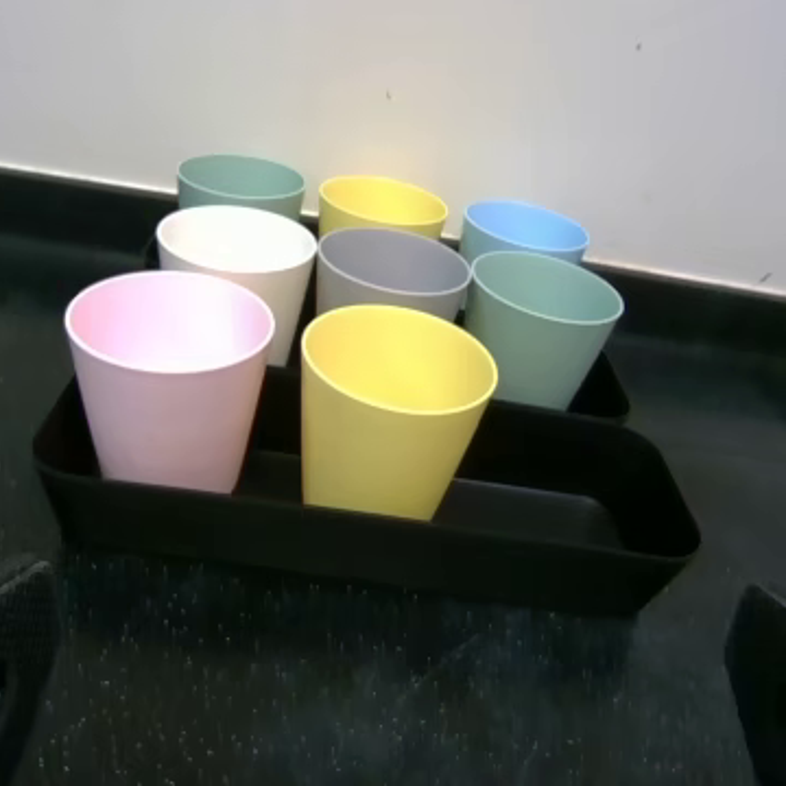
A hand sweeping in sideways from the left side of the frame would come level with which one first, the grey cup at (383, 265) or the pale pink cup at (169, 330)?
the pale pink cup
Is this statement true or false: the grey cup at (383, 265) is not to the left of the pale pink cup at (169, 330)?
true
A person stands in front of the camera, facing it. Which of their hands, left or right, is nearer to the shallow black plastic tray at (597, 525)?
left
